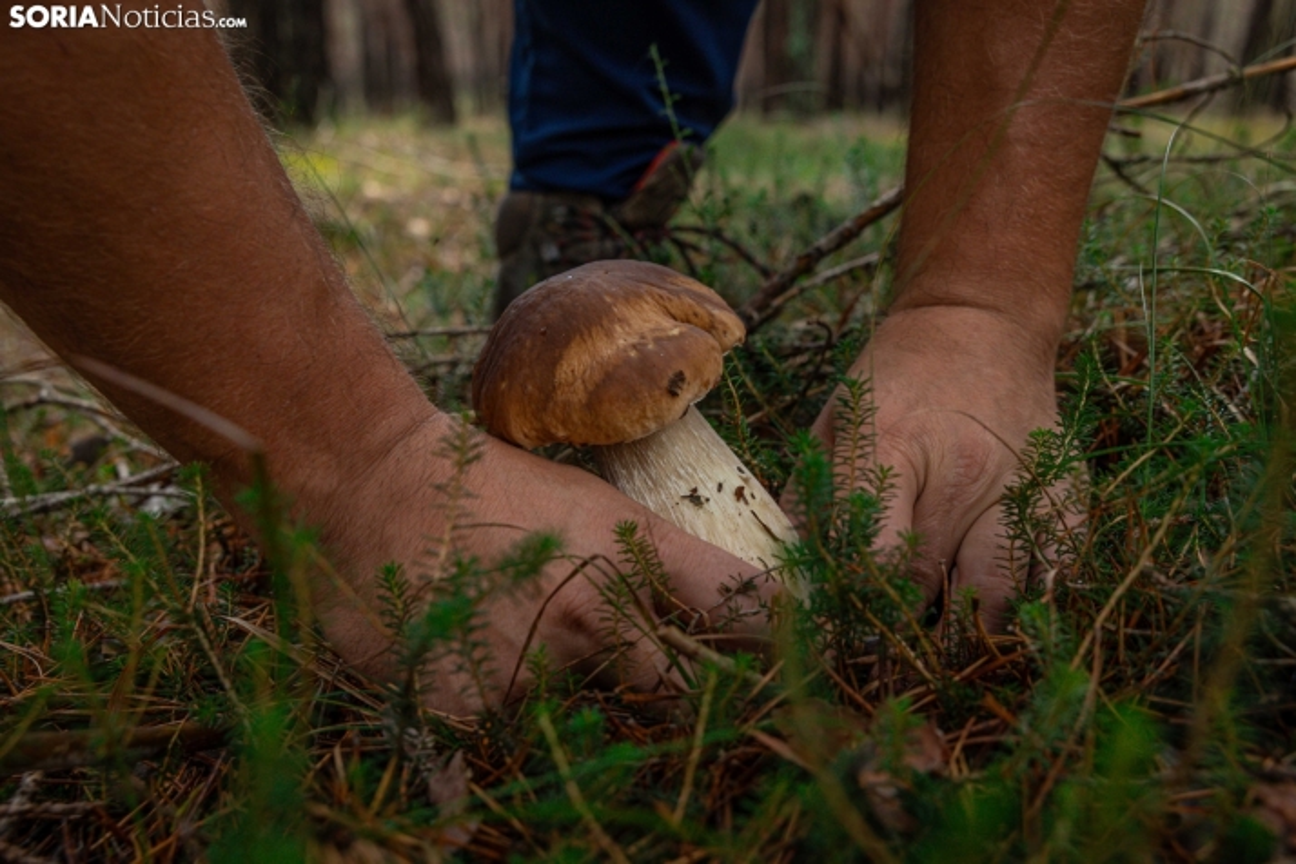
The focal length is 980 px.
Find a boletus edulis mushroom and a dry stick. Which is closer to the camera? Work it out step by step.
Boletus edulis mushroom: at (632, 396), depth: about 27.8 cm
Dry stick: at (814, 256), depth: about 42.4 cm
Depths: 27.8 < 42.4
Closer: boletus edulis mushroom
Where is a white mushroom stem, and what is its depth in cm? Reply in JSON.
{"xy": [703, 490], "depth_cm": 31.1}
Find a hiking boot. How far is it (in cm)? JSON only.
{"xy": [587, 224], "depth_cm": 57.7}
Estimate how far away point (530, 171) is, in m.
0.603
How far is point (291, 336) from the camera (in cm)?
27.0
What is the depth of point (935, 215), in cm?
34.5
